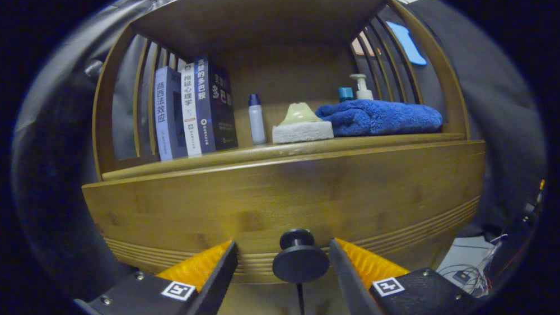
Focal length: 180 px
(1) Do you think the countertop at (369, 141) or the small bottle at (256, 119) is closer to the camera?
Solution: That's the countertop.
(2) Does the pump bottle at (362, 87) appear deeper in the image than the folded blue towel at (380, 117)?
Solution: yep
(3) How far off is the round drawer knob at (300, 256) from whoever took this picture?
Solution: Somewhere near 112 mm.
